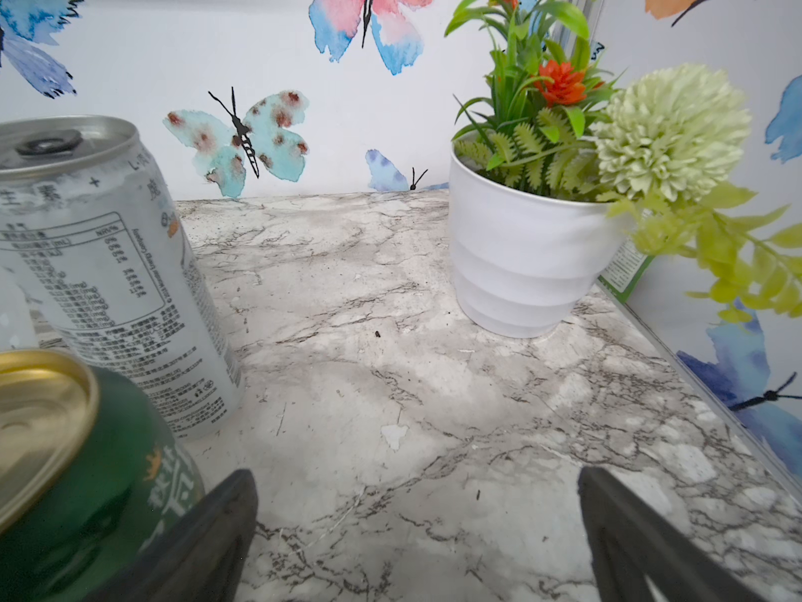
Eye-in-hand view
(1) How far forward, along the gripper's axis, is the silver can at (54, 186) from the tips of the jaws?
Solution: 4.2 centimeters
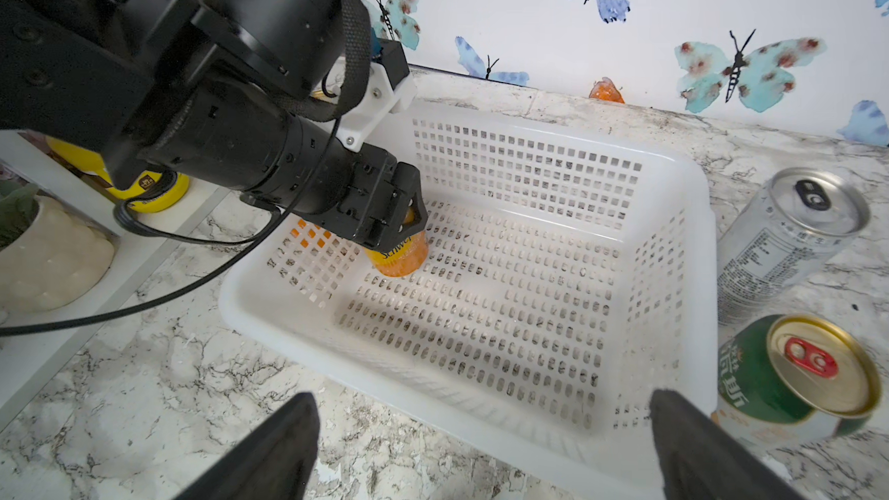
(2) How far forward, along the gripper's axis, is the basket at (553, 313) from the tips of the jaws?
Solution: 20.7 centimeters
